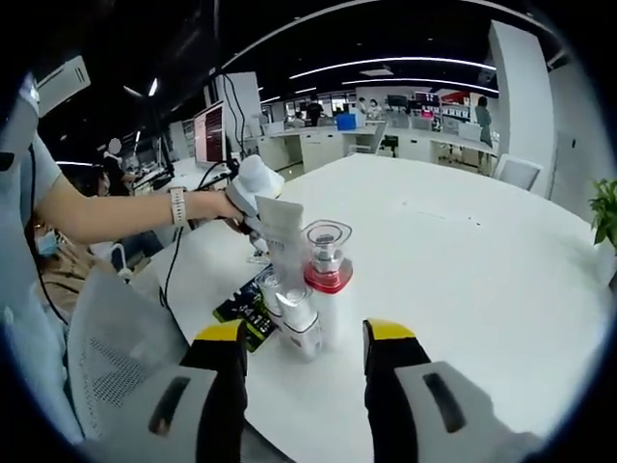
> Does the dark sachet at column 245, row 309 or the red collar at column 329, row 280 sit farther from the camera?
Looks like the dark sachet.
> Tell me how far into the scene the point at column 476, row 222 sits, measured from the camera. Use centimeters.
It's roughly 40.1 cm from the lens.
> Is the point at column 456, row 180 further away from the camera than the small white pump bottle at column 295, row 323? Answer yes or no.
yes
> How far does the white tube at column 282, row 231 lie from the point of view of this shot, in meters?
Depth: 0.184 m.
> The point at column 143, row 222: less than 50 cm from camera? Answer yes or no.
yes
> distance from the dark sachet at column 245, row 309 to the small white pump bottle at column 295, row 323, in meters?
Looks like 0.156 m.
